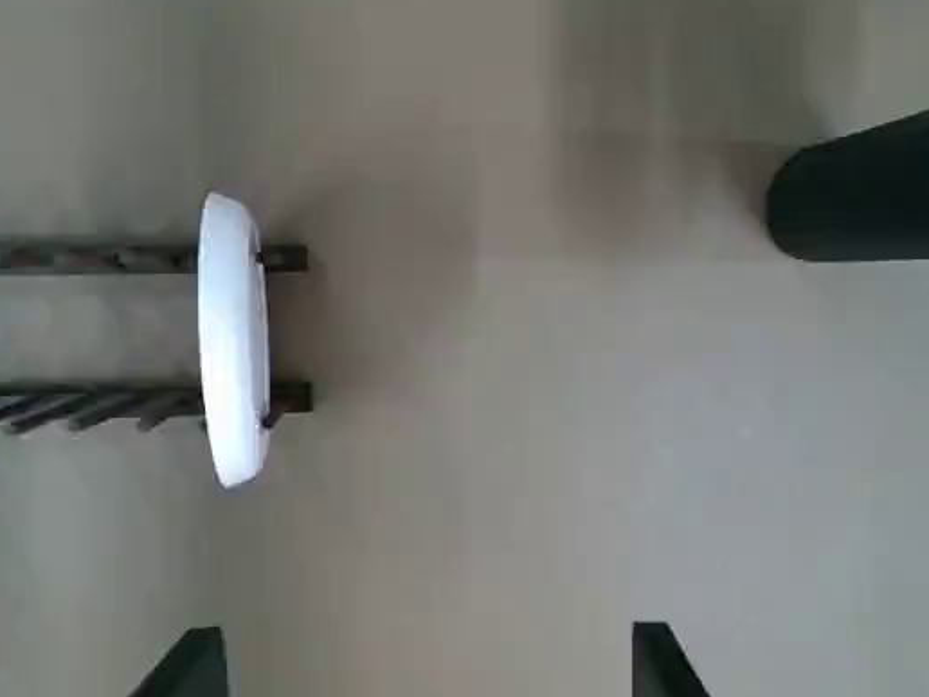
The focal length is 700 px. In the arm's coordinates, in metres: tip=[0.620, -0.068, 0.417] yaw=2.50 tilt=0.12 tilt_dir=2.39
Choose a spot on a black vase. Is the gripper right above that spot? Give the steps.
Black vase: at (893, 191)
Spot straight below the gripper: (404, 388)
Gap right in the picture ≈ 0.300 m
Gap up in the picture ≈ 0.134 m
Picture right, in the arm's axes = (cos(yaw), sin(yaw)) = (cos(2.50), sin(2.50)) = (-0.801, 0.598)
Picture up, in the arm's axes = (-sin(yaw), cos(yaw)) = (-0.598, -0.801)
Move = gap right · picture right + gap up · picture up = 0.300 · (-0.801, 0.598) + 0.134 · (-0.598, -0.801) = (-0.320, 0.072) m
Goal = tip + move = (0.620, -0.068) + (-0.320, 0.072) = (0.300, 0.004) m
Distance to move = √((-0.320)² + 0.072²) = 0.328 m
Lined up (within 0.02 m)? 0.328 ≥ 0.02, so no
